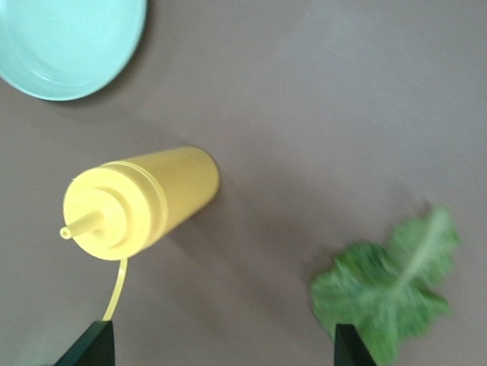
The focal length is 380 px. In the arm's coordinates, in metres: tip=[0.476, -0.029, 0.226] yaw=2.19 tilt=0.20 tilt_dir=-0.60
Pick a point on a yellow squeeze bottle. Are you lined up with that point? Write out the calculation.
Yellow squeeze bottle: pixel (124, 203)
Spot straight below the gripper: (281, 212)
Error right in the image: about -0.079 m
Error up in the image: about 0.042 m
Image right, in the arm's axes = (cos(yaw), sin(yaw)) = (cos(2.19), sin(2.19)) = (-0.580, 0.814)
Image up, in the arm's axes = (-sin(yaw), cos(yaw)) = (-0.814, -0.580)
Move = error right * image right + error up * image up = -0.079 * (-0.580, 0.814) + 0.042 * (-0.814, -0.580) = (0.012, -0.089) m
Target = tip + move = (0.476, -0.029) + (0.012, -0.089) = (0.488, -0.118) m
Length of the move = sqrt(0.012^2 + (-0.089)^2) = 0.090 m
Lined up (within 0.02 m)? 0.090 >= 0.02, so no
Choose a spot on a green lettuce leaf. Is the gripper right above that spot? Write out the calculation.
Green lettuce leaf: pixel (373, 289)
Spot straight below the gripper: (281, 212)
Error right in the image: about 0.091 m
Error up in the image: about -0.069 m
Image right, in the arm's axes = (cos(yaw), sin(yaw)) = (cos(2.19), sin(2.19)) = (-0.580, 0.814)
Image up, in the arm's axes = (-sin(yaw), cos(yaw)) = (-0.814, -0.580)
Move = error right * image right + error up * image up = 0.091 * (-0.580, 0.814) + (-0.069) * (-0.814, -0.580) = (0.003, 0.114) m
Target = tip + move = (0.476, -0.029) + (0.003, 0.114) = (0.479, 0.085) m
Length of the move = sqrt(0.003^2 + 0.114^2) = 0.114 m
Lined up (within 0.02 m)? 0.114 >= 0.02, so no
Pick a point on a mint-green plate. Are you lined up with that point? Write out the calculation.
Mint-green plate: pixel (57, 25)
Spot straight below the gripper: (281, 212)
Error right in the image: about -0.236 m
Error up in the image: about 0.194 m
Image right, in the arm's axes = (cos(yaw), sin(yaw)) = (cos(2.19), sin(2.19)) = (-0.580, 0.814)
Image up, in the arm's axes = (-sin(yaw), cos(yaw)) = (-0.814, -0.580)
Move = error right * image right + error up * image up = -0.236 * (-0.580, 0.814) + 0.194 * (-0.814, -0.580) = (-0.021, -0.305) m
Target = tip + move = (0.476, -0.029) + (-0.021, -0.305) = (0.455, -0.334) m
Length of the move = sqrt((-0.021)^2 + (-0.305)^2) = 0.306 m
Lined up (within 0.02 m)? 0.306 >= 0.02, so no
